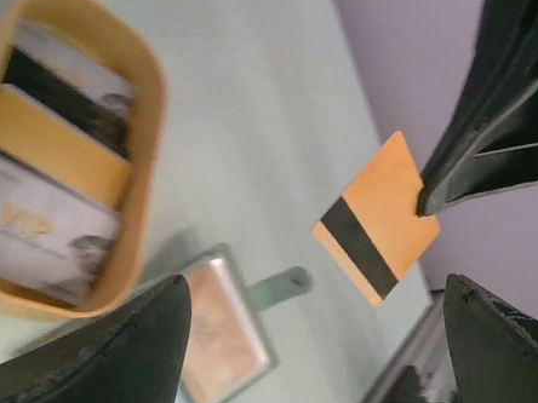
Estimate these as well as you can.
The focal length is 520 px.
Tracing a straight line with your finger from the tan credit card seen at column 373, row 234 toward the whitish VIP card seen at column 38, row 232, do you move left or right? left
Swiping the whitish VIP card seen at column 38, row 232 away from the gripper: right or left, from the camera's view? left
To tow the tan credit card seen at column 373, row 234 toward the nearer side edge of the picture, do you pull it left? no
